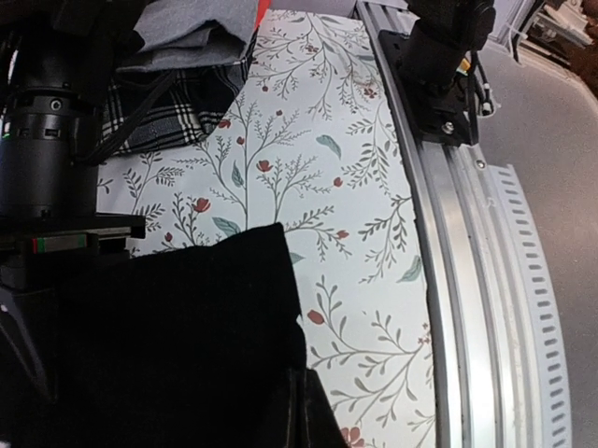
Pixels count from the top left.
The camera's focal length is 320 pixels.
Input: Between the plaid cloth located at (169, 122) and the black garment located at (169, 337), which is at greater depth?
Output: The plaid cloth
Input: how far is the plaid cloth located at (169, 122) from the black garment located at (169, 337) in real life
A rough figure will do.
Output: 160mm
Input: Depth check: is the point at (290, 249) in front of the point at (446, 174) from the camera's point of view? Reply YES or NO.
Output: YES
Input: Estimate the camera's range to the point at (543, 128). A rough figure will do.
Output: 326mm
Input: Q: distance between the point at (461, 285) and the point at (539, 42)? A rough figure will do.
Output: 727mm
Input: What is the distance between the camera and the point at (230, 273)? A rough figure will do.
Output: 183mm
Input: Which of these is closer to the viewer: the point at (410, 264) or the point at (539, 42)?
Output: The point at (410, 264)
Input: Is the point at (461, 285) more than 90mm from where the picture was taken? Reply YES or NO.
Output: YES
